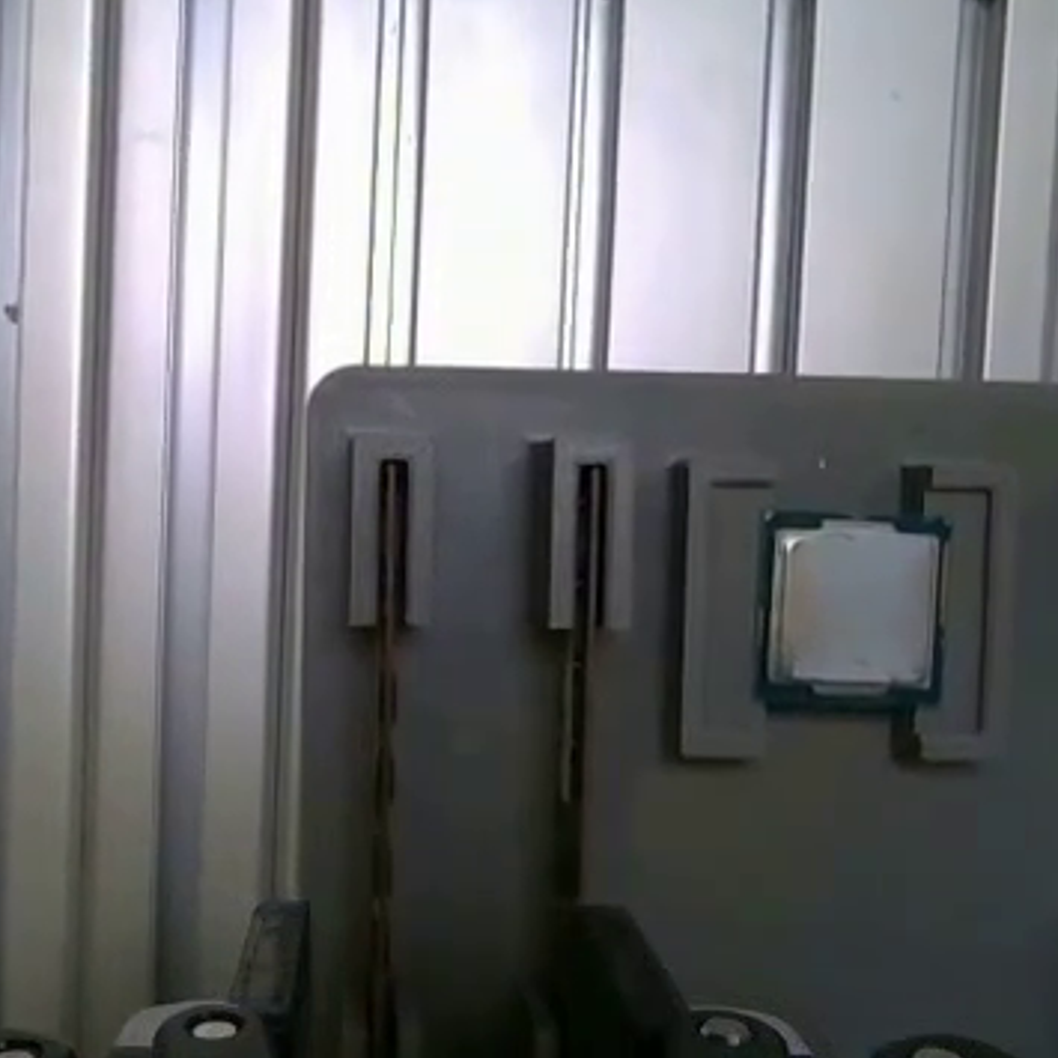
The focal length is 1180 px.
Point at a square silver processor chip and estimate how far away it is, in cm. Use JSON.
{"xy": [850, 579], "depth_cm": 22.3}
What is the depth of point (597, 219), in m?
0.24
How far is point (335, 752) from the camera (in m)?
0.24
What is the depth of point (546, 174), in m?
0.24
